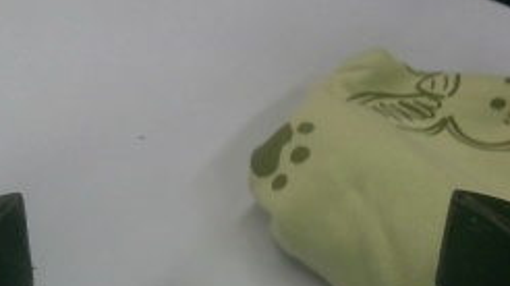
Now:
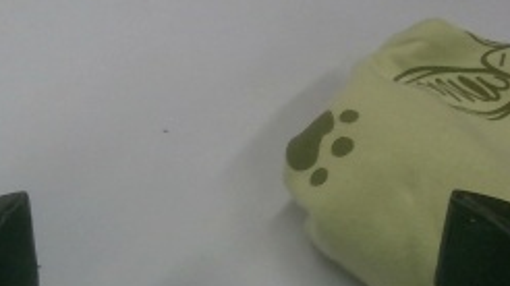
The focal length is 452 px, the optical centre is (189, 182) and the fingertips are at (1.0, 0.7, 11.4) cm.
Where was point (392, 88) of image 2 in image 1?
[344, 105]
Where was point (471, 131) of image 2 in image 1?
[412, 142]
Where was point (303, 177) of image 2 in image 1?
[266, 182]
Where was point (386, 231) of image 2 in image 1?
[339, 229]
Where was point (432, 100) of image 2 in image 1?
[378, 117]
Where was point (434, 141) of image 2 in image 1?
[380, 151]
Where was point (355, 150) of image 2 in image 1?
[311, 158]
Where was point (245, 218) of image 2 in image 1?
[215, 220]
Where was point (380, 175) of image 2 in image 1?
[333, 180]
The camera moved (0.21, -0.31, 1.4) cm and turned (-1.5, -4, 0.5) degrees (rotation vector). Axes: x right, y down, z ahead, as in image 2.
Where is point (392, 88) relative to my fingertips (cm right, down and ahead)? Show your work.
Same point in image 1: (344, 105)
Lens distortion: small, but the point shifts too little to triangulate reliably
Depth by eye ≈ 15.9 cm
Right of the camera = (x − centre x) × depth / focal length = (392 − 189) × 15.9 / 452 = 7.1 cm
Down from the camera = (y − centre y) × depth / focal length = (88 − 182) × 15.9 / 452 = -3.3 cm
Offset = (right, down, depth) − fingertips = (7.1, -3.3, 15.9) − (1.0, 0.7, 11.4) = (6.1, -4.0, 4.5) cm
Would the fingertips close on that exact spot? no
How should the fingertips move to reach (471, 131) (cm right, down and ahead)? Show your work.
Same point in image 1: (412, 142)
Lens distortion: small
Corrected for the turn = (412, 142) rotated by (1.5, 4, -0.5) degrees = (453, 126)
Disparity in x = 453 − 471 = -18 px
Pixels from centre = 453 − 189 = 264 px
Depth = (focal length × move right − pixels from centre × move ahead) / disparity = (452 × 0.21 − 264 × 1.4) / (-18) = (94.92 − 369.6) / (-18) = -274.68 / (-18) = 15.3 cm
Right of the camera ≈ 9.7 cm
Down from the camera ≈ -1.7 cm
Offset = (right, down, depth) − fingertips = (9.7, -1.7, 15.3) − (1.0, 0.7, 11.4) = (8.7, -2.4, 3.9) cm
Would the fingertips close on that exact spot? no
